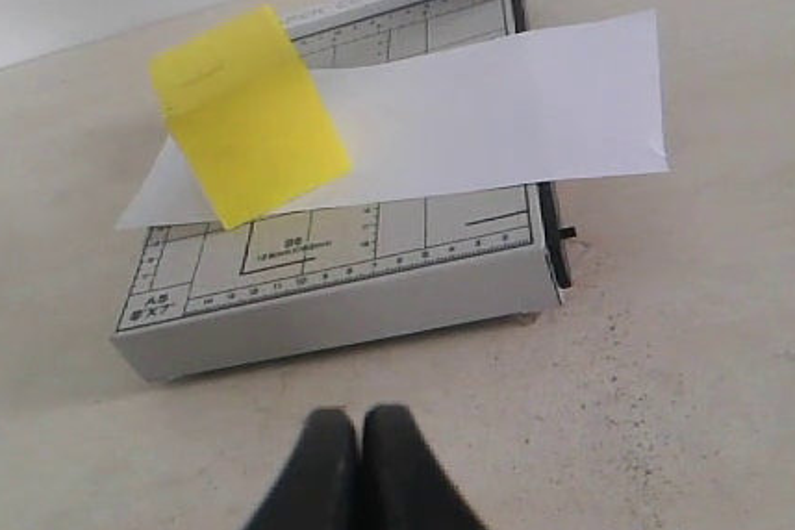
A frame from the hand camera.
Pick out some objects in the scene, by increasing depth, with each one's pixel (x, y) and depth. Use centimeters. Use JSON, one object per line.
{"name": "yellow sticky note", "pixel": [243, 108], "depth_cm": 36.4}
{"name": "white paper sheet", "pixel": [584, 100], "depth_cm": 36.9}

